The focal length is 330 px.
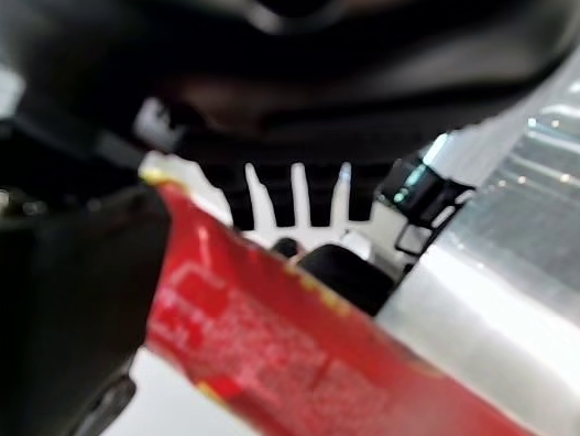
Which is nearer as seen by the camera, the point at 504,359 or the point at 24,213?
the point at 24,213

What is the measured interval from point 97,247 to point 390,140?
5.6cm

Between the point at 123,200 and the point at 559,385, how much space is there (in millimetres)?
171

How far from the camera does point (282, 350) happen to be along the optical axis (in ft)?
0.352

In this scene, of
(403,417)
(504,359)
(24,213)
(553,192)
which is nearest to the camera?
(24,213)

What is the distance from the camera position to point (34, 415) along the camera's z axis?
0.206ft

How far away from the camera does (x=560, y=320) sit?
150 mm

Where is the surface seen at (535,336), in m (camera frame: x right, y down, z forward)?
(0.124, 0.060, 0.160)

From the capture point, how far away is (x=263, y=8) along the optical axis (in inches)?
1.77

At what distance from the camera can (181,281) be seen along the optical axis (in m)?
0.115

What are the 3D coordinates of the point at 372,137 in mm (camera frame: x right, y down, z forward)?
(15, -15, 62)

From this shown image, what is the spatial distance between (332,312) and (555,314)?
124mm

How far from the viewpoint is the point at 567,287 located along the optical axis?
0.526 ft

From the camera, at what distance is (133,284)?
7.0 centimetres

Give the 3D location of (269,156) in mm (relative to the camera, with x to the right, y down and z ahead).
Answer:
(-5, -13, 70)

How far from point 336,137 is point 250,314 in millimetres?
72

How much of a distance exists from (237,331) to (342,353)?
0.036 metres

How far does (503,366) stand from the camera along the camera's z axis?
168 millimetres

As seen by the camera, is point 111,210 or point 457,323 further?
point 457,323

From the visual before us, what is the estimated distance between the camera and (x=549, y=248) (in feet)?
0.645

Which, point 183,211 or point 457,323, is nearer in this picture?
point 183,211

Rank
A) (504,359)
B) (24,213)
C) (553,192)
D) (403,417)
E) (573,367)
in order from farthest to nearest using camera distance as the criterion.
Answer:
1. (553,192)
2. (504,359)
3. (573,367)
4. (403,417)
5. (24,213)

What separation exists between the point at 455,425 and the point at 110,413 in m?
0.101
